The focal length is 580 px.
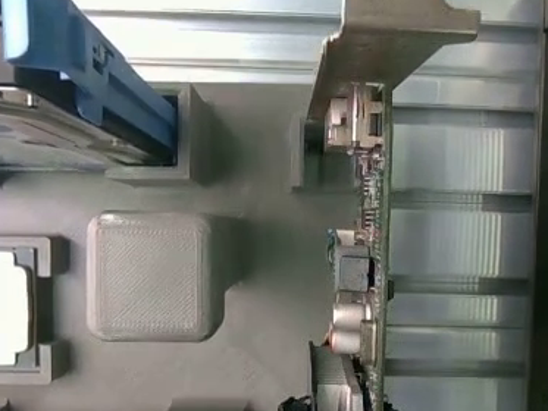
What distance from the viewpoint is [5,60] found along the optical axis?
0.119 m

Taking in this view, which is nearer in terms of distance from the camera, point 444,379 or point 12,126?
point 12,126

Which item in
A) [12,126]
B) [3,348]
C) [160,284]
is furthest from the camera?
[3,348]

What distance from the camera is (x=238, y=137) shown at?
268 mm

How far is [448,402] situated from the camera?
26.6 centimetres

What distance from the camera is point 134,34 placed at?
0.279 metres

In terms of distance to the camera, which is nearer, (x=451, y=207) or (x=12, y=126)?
(x=12, y=126)

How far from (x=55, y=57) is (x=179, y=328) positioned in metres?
0.061

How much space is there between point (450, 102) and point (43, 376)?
223mm

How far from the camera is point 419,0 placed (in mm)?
99

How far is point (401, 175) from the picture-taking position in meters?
0.271

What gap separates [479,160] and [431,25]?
0.603 feet

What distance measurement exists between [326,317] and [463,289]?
6.7 centimetres

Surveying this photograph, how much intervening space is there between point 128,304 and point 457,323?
18.8cm

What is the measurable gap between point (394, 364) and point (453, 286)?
0.046 metres

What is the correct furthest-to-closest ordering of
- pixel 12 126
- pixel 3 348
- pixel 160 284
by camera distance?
1. pixel 3 348
2. pixel 12 126
3. pixel 160 284

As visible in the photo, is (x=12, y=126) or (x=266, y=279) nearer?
(x=12, y=126)

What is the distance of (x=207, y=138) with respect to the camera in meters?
0.262

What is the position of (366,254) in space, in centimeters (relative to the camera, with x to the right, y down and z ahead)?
(2.3, 1.2, 13.9)

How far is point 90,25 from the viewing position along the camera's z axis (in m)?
0.137

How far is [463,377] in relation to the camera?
10.48 inches

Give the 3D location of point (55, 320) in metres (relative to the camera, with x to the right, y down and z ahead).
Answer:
(-0.100, 0.053, 0.269)

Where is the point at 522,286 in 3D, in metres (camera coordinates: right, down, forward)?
(0.118, 0.039, 0.266)
